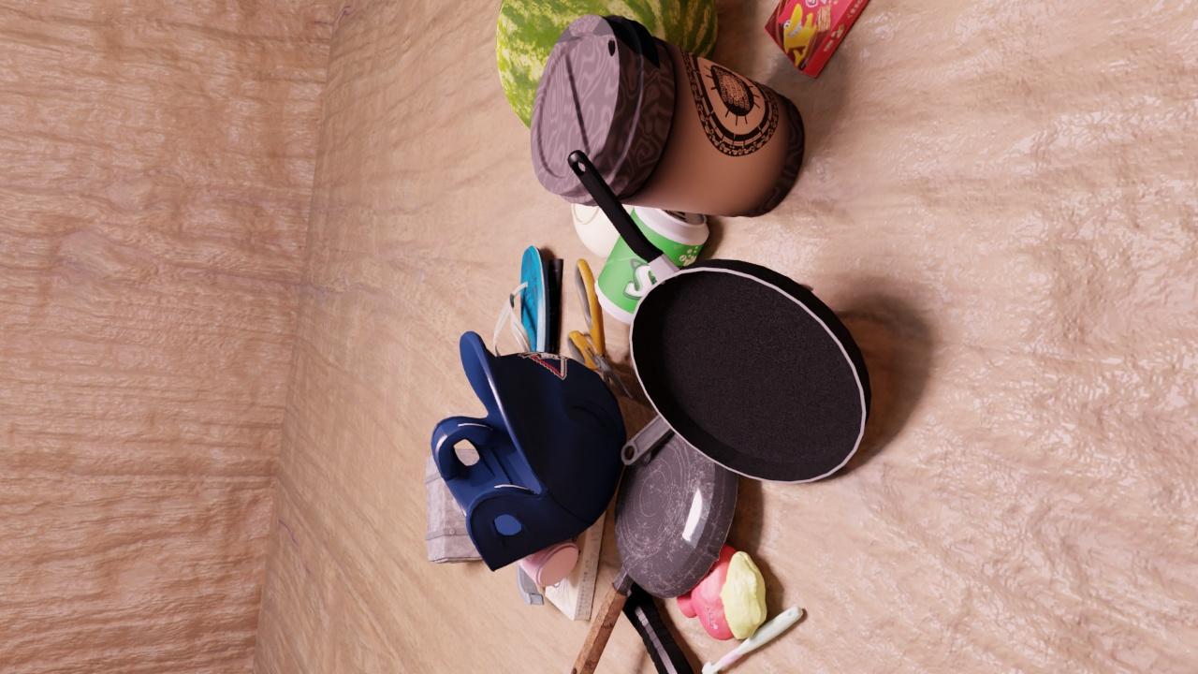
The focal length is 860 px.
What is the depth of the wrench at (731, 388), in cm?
86.7
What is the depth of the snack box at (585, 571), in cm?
110.6
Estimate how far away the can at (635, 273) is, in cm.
96.5
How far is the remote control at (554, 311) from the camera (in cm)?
123.8
